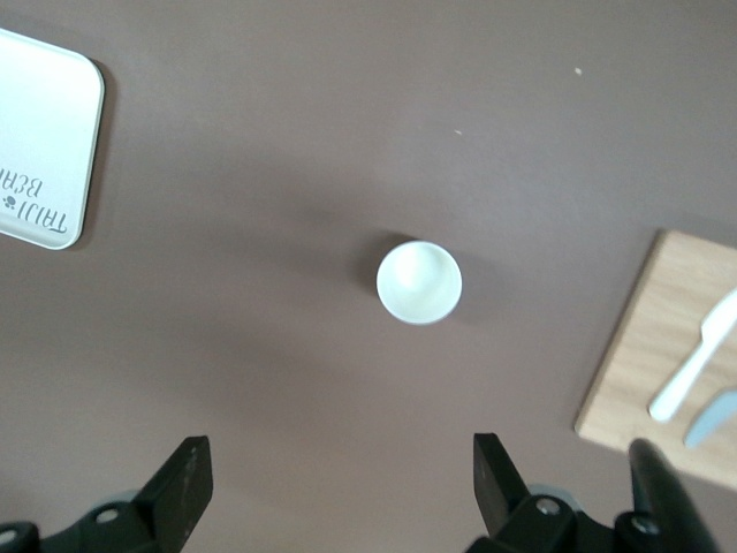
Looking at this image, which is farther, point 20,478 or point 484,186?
point 20,478

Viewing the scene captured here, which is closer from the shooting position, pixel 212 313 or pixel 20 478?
pixel 212 313

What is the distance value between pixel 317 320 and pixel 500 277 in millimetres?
208

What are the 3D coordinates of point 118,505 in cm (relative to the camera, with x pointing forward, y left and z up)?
(10.9, 6.2, -5.6)

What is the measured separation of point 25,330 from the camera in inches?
21.80

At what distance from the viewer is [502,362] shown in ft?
1.623

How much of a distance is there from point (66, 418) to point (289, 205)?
0.412 m

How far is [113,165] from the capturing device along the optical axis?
19.70 inches

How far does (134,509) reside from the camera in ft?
0.347

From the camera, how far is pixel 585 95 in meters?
0.435

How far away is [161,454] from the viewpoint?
1.858ft

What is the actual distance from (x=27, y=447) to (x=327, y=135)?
0.570 m

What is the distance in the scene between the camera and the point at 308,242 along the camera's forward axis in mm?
493

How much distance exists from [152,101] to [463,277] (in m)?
0.388

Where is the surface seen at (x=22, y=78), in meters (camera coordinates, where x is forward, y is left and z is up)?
(0.489, 0.386, 0.220)

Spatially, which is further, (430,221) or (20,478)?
(20,478)

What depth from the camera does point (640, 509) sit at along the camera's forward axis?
10.3cm

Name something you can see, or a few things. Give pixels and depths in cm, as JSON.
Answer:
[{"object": "wooden cutting board", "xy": [675, 356], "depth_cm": 46.2}]
